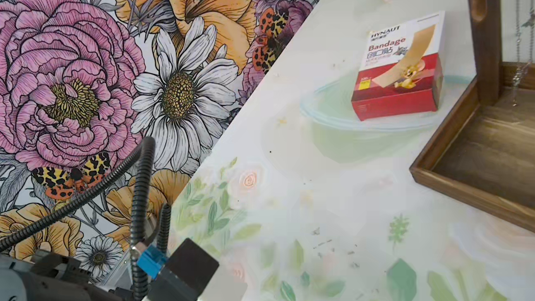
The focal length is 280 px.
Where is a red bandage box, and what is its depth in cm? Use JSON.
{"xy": [400, 74], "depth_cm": 38.6}
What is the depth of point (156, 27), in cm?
59.1
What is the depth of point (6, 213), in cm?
59.7
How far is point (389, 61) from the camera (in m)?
0.406
